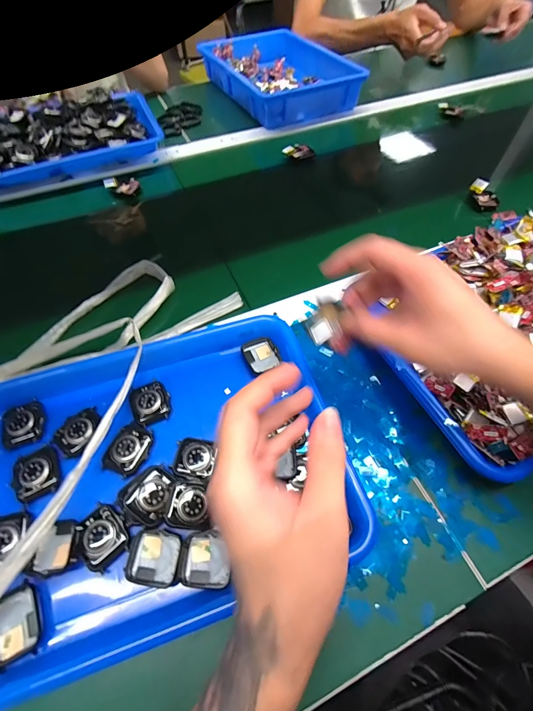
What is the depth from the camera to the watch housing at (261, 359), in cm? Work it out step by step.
Edges: (246, 363), (277, 348)
Actual size across the line of sight ≈ 3.8 cm
Size in the image = √((277 − 246)² + (363 − 348)²) = 34 px
Focal length ≈ 320 px
Depth = focal length × actual size / size in the image = 320 × 3.8 / 34 = 35.8 cm
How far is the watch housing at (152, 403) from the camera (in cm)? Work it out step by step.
Edges: (131, 411), (169, 396)
Actual size across the line of sight ≈ 4.2 cm
Size in the image = √((169 − 131)² + (411 − 396)²) = 41 px
Depth = focal length × actual size / size in the image = 320 × 4.2 / 41 = 32.8 cm
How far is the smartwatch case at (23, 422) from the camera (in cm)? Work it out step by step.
Edges: (0, 432), (46, 418)
Actual size across the line of sight ≈ 4.8 cm
Size in the image = √((46 − 0)² + (432 − 418)²) = 48 px
Depth = focal length × actual size / size in the image = 320 × 4.8 / 48 = 32.0 cm
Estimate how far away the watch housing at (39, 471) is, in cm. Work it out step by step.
Edges: (12, 486), (60, 463)
Actual size across the line of sight ≈ 4.8 cm
Size in the image = √((60 − 12)² + (486 − 463)²) = 53 px
Depth = focal length × actual size / size in the image = 320 × 4.8 / 53 = 29.0 cm
